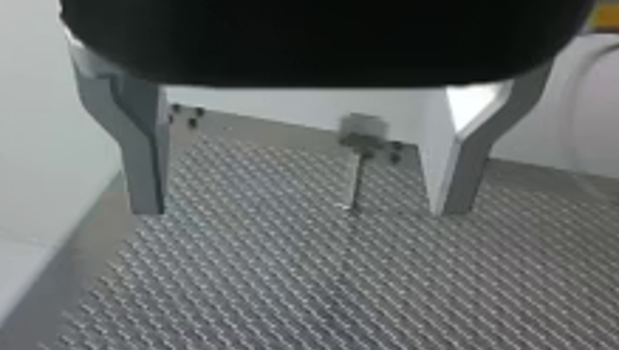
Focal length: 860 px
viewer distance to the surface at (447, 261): 83.0 cm
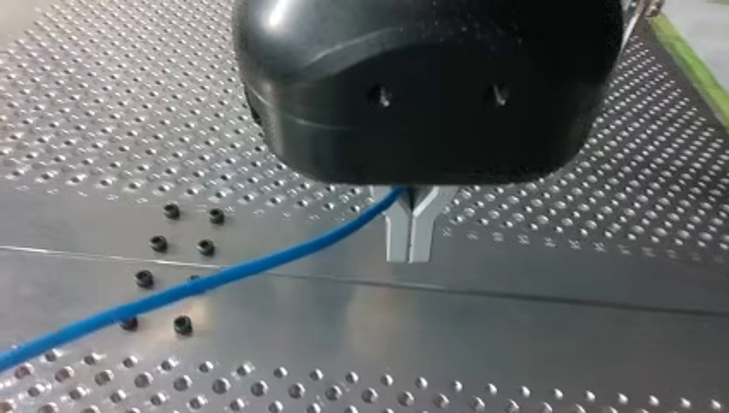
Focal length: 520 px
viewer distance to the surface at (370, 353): 30.7 cm
